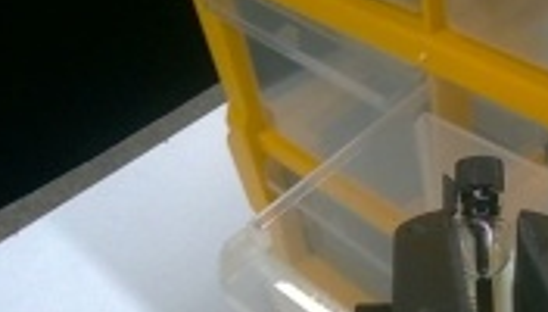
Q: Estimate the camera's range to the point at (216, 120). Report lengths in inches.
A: About 22.2 inches.
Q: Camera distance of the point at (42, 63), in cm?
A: It's roughly 116.8 centimeters from the lens.
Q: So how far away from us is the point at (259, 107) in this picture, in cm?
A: About 33.3 centimeters from the camera.
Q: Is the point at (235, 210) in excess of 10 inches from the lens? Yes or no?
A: yes
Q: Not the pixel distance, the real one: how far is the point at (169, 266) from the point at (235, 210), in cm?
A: Best guess: 5.9 centimeters.
